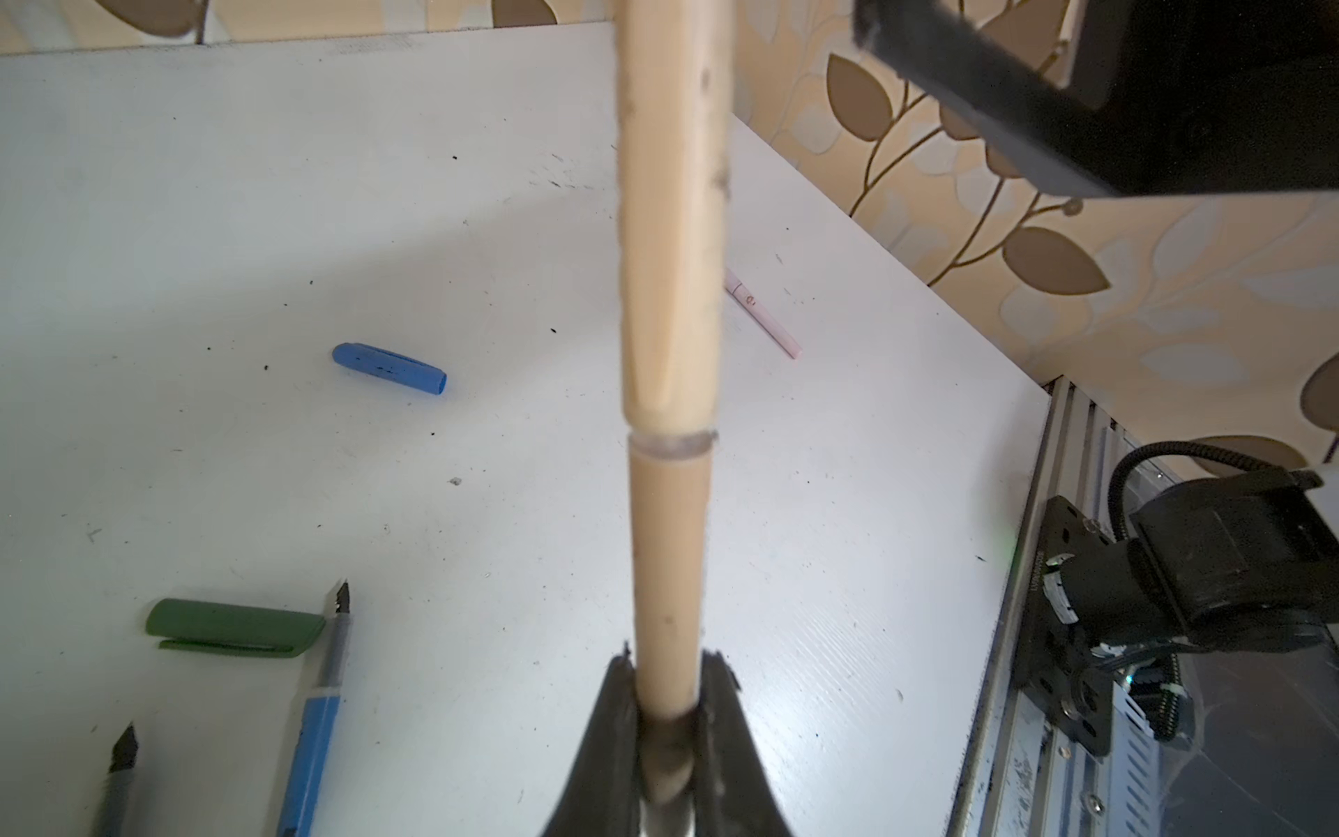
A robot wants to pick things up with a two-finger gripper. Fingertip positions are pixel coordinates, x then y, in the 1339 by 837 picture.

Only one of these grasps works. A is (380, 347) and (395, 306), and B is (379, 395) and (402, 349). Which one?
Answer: B

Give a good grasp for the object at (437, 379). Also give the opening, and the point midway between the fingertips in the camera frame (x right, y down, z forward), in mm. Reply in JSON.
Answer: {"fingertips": [[377, 398], [407, 347]], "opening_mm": 37, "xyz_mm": [-162, -25, 275]}

